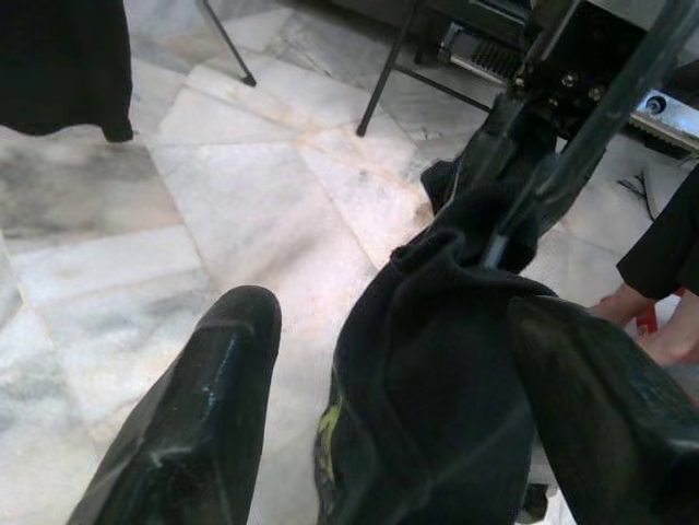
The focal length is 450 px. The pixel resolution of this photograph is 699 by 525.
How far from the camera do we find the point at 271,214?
0.976m

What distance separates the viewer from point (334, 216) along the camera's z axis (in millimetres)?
1012

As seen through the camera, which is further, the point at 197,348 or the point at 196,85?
the point at 196,85

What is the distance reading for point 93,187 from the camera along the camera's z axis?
921 millimetres

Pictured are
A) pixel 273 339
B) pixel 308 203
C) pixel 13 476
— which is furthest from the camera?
pixel 308 203

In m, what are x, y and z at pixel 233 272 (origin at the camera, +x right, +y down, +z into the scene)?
(-0.243, 0.020, 0.885)

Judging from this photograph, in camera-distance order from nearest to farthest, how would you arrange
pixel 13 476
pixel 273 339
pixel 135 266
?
pixel 273 339 → pixel 13 476 → pixel 135 266

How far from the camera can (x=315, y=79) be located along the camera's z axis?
1.256 meters

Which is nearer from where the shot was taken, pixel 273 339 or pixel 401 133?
pixel 273 339

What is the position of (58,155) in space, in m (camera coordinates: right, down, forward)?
(-0.635, -0.228, 0.944)

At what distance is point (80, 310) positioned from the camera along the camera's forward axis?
78.8 centimetres

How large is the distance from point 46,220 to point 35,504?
50.9 centimetres

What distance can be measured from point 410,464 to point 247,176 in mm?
969

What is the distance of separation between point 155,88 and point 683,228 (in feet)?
3.871

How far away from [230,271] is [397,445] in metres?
0.808

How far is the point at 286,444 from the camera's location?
0.743m

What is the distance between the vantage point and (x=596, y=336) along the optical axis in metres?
0.073

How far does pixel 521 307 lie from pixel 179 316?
0.813m

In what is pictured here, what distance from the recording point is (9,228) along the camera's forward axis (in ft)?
2.765

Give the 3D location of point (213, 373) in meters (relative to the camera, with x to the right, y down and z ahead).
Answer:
(-0.020, 0.016, 0.064)

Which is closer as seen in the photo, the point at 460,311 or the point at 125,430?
the point at 125,430

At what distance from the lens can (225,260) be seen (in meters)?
0.896

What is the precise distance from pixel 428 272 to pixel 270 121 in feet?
3.553
